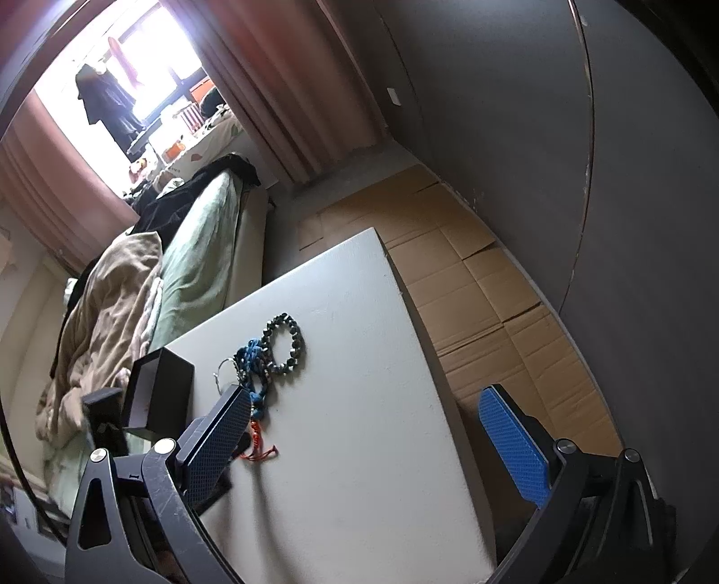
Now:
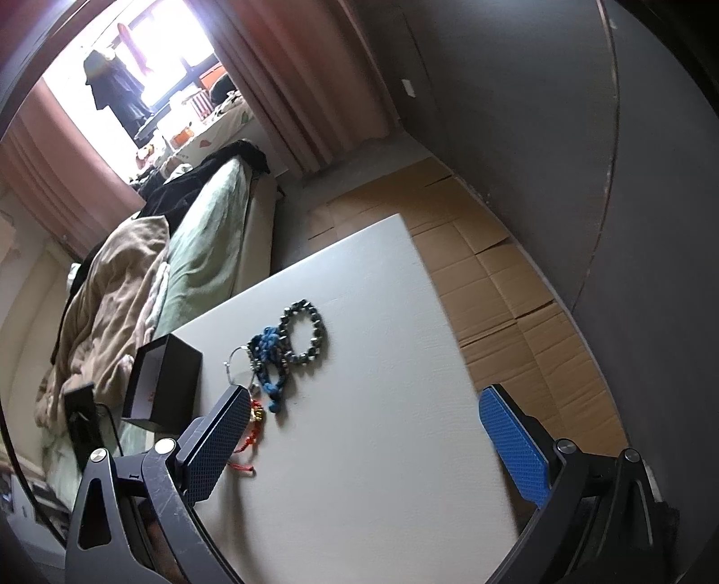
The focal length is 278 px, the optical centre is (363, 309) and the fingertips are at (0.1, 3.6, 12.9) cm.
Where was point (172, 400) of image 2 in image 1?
[166, 409]
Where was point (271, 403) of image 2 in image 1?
[255, 411]
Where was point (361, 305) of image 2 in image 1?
[337, 317]
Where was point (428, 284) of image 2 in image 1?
[400, 297]
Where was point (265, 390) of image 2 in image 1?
[250, 398]
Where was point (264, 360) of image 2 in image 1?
[249, 370]
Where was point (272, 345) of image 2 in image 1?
[255, 357]
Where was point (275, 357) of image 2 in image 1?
[258, 368]
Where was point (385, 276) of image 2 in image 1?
[359, 288]
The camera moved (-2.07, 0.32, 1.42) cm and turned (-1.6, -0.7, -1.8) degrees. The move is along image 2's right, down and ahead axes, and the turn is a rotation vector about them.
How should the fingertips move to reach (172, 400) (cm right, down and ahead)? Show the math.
Same point in image 1: (166, 409)
Lens distortion: too large to triangulate
Estimated depth ≈ 25.7 cm
Right of the camera ≈ -22.5 cm
Down from the camera ≈ 10.7 cm
Offset = (right, down, depth) − fingertips = (-22.5, 10.7, 25.7) − (0.1, 3.6, 12.9) = (-22.6, 7.1, 12.8) cm
Between the fingers? no
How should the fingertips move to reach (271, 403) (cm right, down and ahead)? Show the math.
Same point in image 1: (255, 411)
Lens distortion: too large to triangulate
Estimated depth ≈ 23.4 cm
Right of the camera ≈ -8.4 cm
Down from the camera ≈ 8.6 cm
Offset = (right, down, depth) − fingertips = (-8.4, 8.6, 23.4) − (0.1, 3.6, 12.9) = (-8.5, 5.0, 10.5) cm
Between the fingers? no
